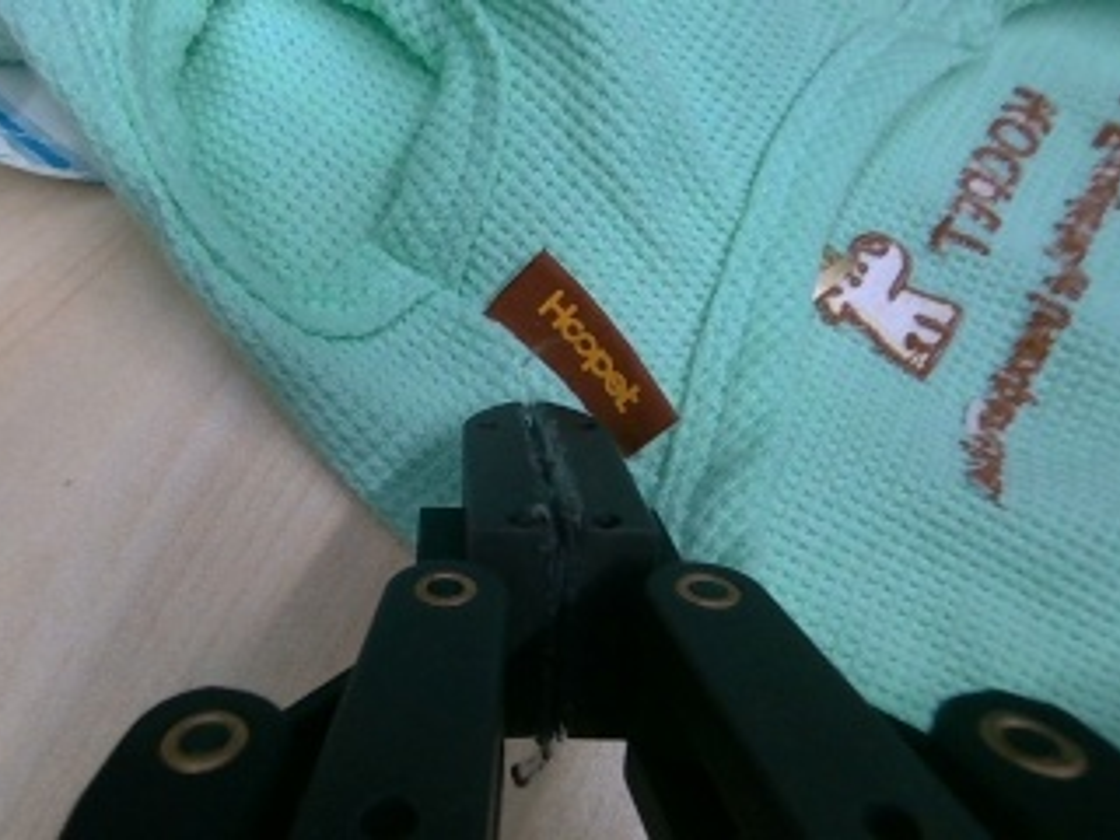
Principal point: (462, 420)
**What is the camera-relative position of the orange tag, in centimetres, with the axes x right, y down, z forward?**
(1.2, -1.6, 10.8)

